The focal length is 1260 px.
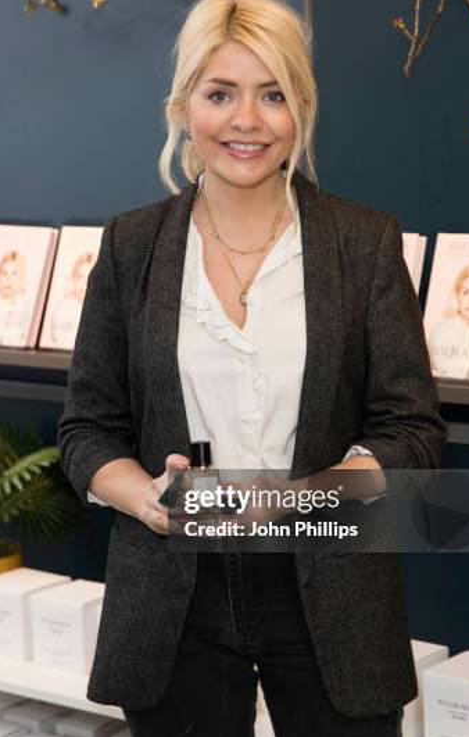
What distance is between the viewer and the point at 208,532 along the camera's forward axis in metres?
1.62

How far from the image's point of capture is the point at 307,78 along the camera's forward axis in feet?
5.57

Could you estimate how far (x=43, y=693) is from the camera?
2.95 meters

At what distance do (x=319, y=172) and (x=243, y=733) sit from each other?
1.49 meters

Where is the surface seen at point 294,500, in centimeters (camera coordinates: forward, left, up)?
(163, -8, -17)

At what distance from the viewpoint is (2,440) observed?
3431 mm

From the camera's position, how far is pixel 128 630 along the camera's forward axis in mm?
1731

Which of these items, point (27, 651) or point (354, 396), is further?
point (27, 651)

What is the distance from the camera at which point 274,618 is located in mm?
1667

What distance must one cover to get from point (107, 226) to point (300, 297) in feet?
0.99

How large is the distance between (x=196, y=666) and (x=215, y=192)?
26.0 inches

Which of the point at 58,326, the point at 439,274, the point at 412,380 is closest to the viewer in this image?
the point at 412,380

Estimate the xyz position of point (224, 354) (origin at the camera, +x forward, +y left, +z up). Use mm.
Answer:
(1694, 14, 19)

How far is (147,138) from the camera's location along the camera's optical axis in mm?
3325

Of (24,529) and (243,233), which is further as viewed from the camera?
(24,529)

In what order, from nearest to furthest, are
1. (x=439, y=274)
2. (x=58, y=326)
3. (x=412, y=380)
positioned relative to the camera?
(x=412, y=380) → (x=439, y=274) → (x=58, y=326)

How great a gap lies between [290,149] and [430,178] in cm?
109

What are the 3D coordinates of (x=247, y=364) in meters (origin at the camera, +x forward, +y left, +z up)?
(1.69, -0.02, 0.01)

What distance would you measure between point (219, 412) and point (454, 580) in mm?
1410

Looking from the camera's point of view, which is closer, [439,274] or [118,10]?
[439,274]

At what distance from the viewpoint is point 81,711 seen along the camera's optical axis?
123 inches

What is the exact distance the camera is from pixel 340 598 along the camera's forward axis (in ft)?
5.45

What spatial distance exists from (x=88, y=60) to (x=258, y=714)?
69.3 inches
